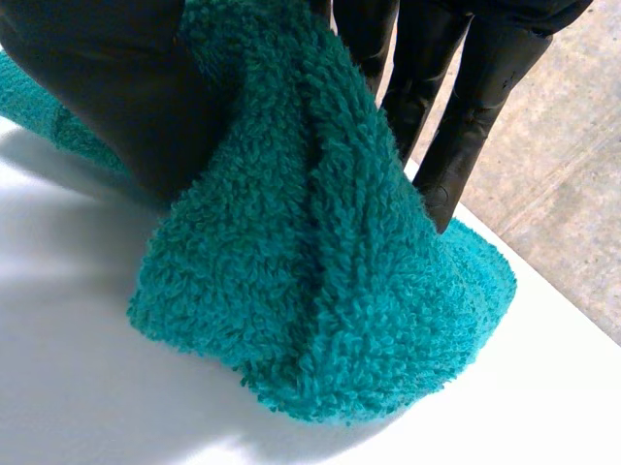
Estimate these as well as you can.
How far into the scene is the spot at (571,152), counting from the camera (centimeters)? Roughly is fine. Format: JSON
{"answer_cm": 55}

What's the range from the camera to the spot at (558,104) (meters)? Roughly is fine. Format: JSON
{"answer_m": 0.56}

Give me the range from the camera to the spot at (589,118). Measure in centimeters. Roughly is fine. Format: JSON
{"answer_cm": 54}

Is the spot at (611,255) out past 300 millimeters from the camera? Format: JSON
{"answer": true}

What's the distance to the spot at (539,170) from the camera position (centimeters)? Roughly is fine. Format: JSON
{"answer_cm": 58}

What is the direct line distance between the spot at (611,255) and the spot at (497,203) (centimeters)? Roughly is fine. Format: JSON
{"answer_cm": 16}

